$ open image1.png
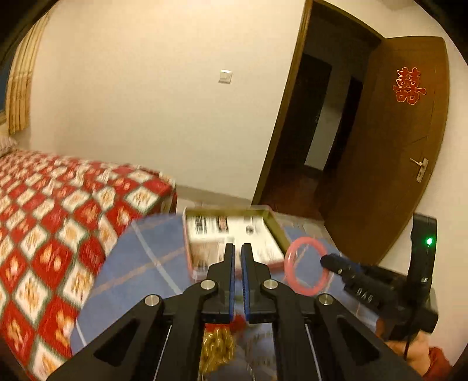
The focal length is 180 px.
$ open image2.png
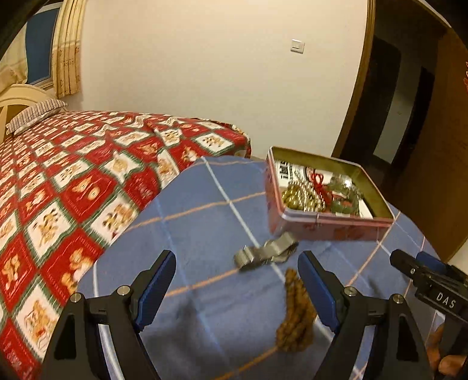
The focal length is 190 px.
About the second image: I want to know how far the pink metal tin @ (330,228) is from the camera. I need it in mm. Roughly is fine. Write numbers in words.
Two hundred three millimetres.

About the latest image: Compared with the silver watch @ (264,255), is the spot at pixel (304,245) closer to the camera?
No.

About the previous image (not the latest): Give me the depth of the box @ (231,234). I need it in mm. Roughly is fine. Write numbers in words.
Three hundred eighty-five millimetres.

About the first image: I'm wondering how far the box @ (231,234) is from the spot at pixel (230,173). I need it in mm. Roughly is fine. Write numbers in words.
One thousand one hundred twenty-four millimetres.

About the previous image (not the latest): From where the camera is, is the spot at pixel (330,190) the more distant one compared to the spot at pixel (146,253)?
Yes.

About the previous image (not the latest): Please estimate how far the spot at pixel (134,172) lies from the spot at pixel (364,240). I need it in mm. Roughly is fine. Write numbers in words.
One thousand five hundred millimetres.

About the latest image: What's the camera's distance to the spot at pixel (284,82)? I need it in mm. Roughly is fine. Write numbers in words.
One thousand ninety-five millimetres.

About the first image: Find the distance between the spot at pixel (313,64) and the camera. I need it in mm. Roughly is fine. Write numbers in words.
Two thousand ninety-three millimetres.

